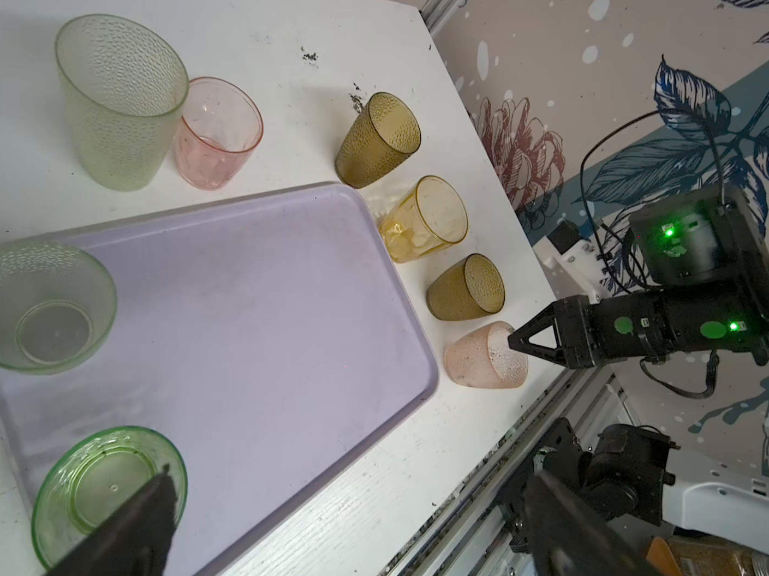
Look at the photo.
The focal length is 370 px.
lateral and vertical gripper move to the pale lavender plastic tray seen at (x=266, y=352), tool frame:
3.0 inches left / 5.2 inches down
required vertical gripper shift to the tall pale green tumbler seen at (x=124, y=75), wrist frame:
3.6 inches up
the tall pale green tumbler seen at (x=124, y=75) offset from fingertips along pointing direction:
10.5 inches
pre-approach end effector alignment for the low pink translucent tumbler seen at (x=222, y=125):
4.9 inches left / 2.0 inches up
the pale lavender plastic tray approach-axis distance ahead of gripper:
9.0 inches
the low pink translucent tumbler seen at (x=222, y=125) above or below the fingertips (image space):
above
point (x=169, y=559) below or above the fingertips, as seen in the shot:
below
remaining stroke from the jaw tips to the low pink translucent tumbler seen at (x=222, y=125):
13.5 inches
